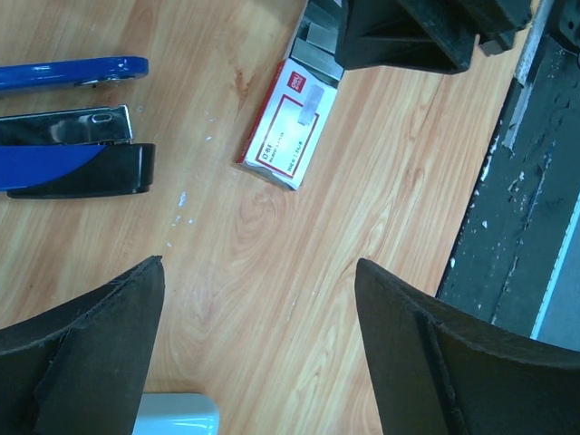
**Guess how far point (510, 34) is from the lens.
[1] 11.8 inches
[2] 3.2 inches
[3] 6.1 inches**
3

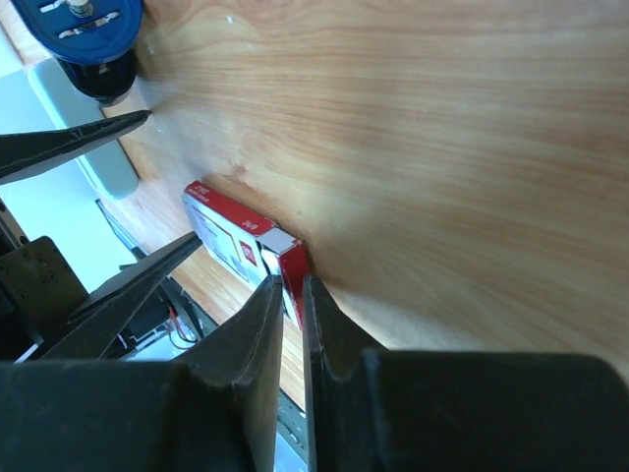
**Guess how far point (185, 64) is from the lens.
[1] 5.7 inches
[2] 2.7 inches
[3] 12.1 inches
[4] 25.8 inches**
1

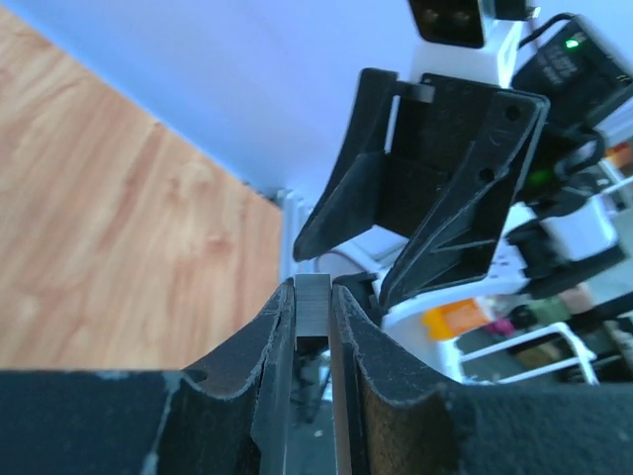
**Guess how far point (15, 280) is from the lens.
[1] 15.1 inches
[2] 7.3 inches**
1

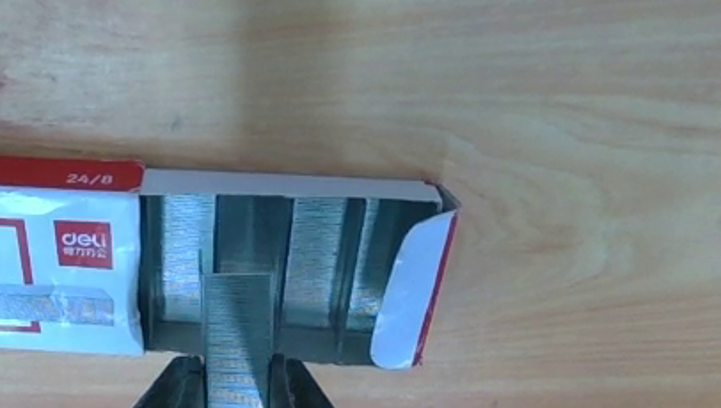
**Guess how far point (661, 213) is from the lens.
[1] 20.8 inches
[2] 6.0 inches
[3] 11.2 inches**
2

